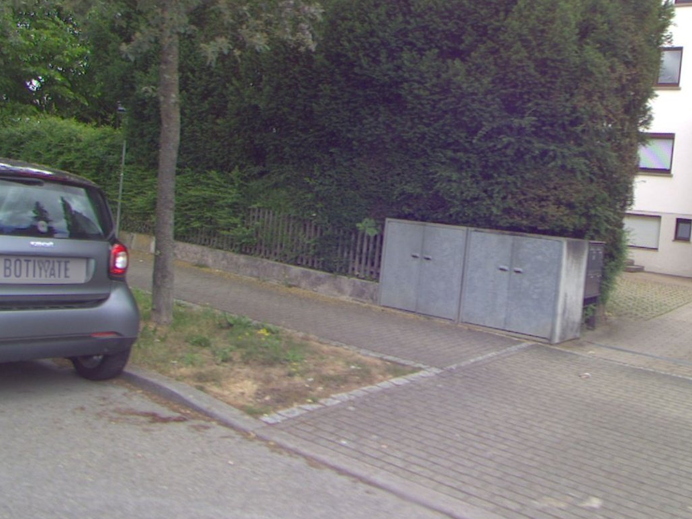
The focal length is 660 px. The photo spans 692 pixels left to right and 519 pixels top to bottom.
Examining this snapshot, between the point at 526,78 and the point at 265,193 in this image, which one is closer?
the point at 526,78

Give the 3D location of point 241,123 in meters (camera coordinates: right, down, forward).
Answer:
(-1.63, -2.11, 11.06)

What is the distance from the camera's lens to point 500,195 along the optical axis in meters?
8.68

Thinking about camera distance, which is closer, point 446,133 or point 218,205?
point 446,133

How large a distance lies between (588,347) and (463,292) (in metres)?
1.75

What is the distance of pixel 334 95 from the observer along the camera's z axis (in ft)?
32.4

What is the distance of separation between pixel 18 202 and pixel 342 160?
470 centimetres

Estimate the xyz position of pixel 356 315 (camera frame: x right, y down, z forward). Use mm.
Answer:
(164, 710, 8852)

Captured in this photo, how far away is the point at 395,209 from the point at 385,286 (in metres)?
1.06

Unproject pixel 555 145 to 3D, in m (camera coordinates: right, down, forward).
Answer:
(2.74, -1.44, 8.33)

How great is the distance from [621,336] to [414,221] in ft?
11.0

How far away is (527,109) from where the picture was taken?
8.28 meters

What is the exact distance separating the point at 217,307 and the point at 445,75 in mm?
4167

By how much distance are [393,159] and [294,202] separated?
76.7 inches

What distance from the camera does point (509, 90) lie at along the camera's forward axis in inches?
330

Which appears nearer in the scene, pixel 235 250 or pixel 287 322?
pixel 287 322

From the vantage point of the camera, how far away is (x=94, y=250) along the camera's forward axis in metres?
5.18

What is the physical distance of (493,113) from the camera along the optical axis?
8.43 meters

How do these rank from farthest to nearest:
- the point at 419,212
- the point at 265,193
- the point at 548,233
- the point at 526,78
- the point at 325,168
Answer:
the point at 265,193 → the point at 325,168 → the point at 419,212 → the point at 548,233 → the point at 526,78

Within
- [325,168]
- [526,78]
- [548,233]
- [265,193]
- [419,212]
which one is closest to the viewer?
[526,78]

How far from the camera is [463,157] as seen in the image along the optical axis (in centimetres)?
875

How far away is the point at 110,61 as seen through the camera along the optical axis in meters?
12.8

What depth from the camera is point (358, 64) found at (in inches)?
364
